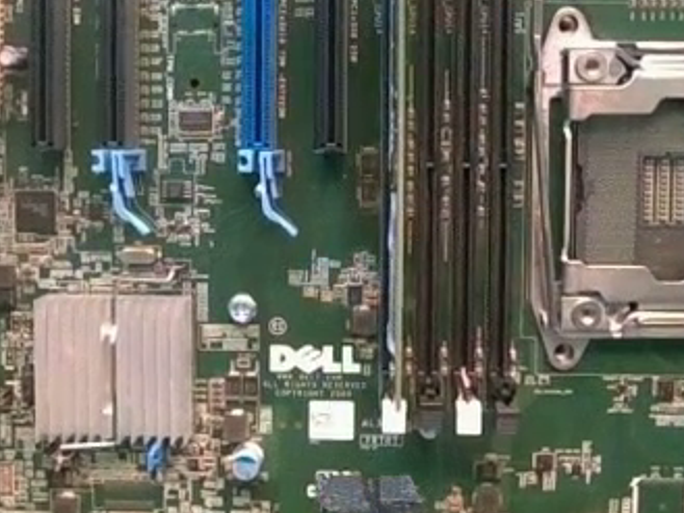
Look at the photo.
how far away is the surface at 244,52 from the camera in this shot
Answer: about 23 centimetres
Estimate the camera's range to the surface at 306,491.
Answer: about 25 centimetres
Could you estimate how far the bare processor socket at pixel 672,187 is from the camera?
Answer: about 24 centimetres
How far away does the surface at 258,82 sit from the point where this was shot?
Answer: about 23 centimetres
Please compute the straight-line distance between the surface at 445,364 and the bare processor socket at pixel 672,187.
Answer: about 8 centimetres
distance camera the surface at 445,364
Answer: about 24 centimetres
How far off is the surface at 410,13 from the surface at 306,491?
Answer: about 14 centimetres
